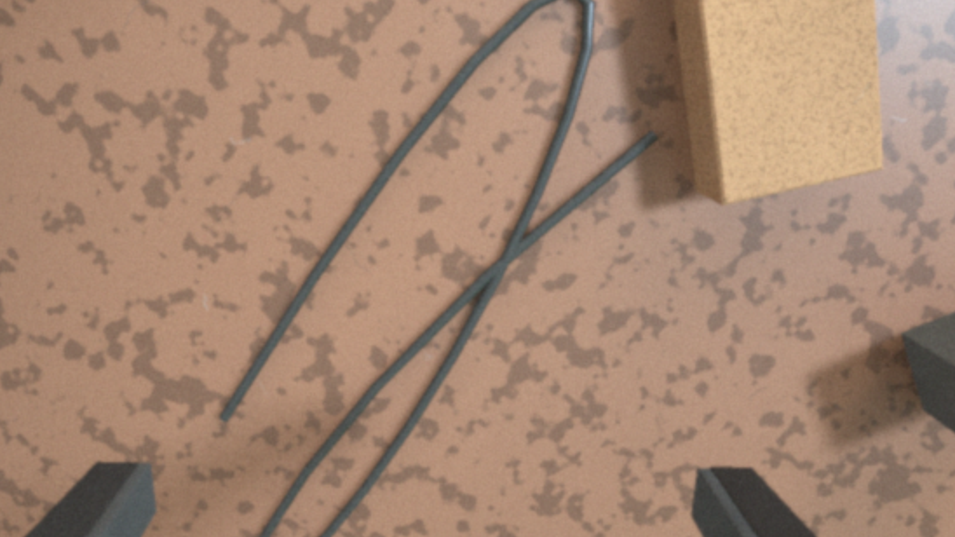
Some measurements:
Estimate the sideways and vertical offset of the box near (779, 46) from the gripper's line of sight.
Answer: 8.9cm right, then 7.9cm up
Looking down the gripper's axis, how far ahead of the tips is the box near (779, 46)?
Answer: 7.8cm
